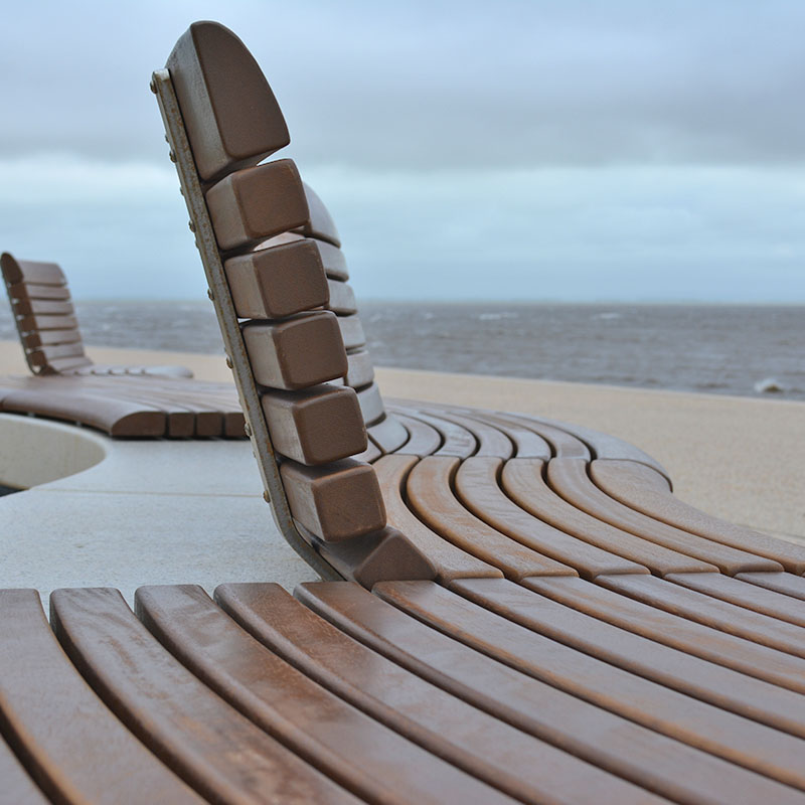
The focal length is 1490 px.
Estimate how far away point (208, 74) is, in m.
1.240
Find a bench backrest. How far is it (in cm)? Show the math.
Position in the image: (281, 308)
Edges: (192, 26), (365, 582)
Apparent size = sqrt((365 - 192)^2 + (582 - 26)^2) = 582 px
Real size: about 50.5 cm
Distance = focal length * real size / apparent size = 1490 * 50.5 / 582 = 129.3 cm
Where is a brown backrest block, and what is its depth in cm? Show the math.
Position in the image: (223, 101)
Edges: (195, 22), (248, 163)
Apparent size = sqrt((248 - 195)^2 + (163 - 22)^2) = 151 px
Real size: about 12.6 cm
Distance = focal length * real size / apparent size = 1490 * 12.6 / 151 = 124.3 cm
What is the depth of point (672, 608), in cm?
126.6
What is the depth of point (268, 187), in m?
1.252
